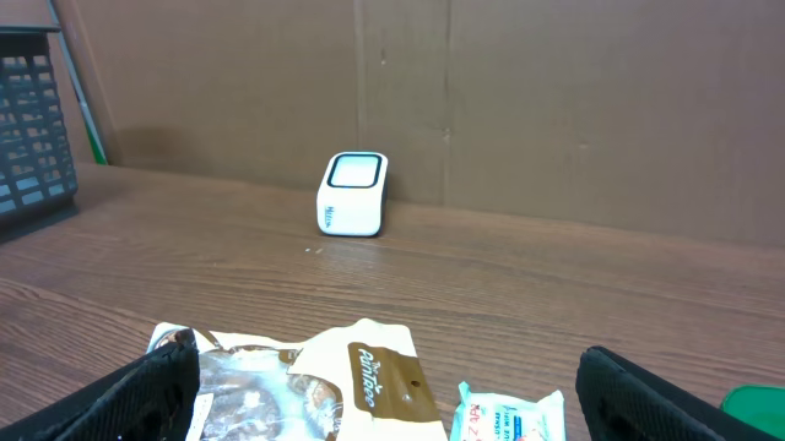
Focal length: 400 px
Operator: What distance along the pointing axis separates the jaws from the packet at <494, 417>?
Robot: 111 mm
Operator: Is the snack bag at <334, 387> beyond where the jaws end up after a 320 mm advance along their pointing direction? (Y/N)
Robot: N
Operator: lateral/vertical alignment correction for the packet at <494, 417>
Robot: 69 mm to the right, 156 mm down
Operator: Estimate the left/right move needed to align the gripper with the snack bag at <334, 387>.
Robot: 40 mm to the left
Operator: quick one: wrist camera frame, up or down for the fingers to point at the snack bag at <334, 387>
Robot: down
